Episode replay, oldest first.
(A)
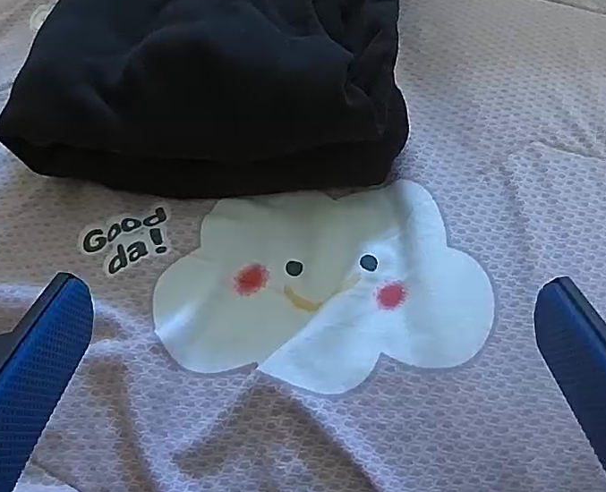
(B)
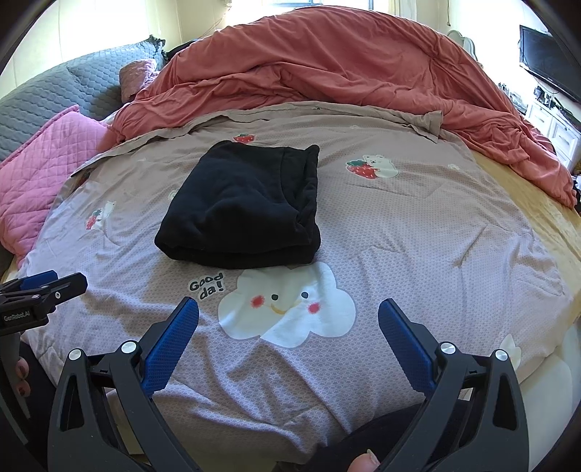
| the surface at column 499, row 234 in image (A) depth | 224 millimetres |
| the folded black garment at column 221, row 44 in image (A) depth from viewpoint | 221 millimetres |
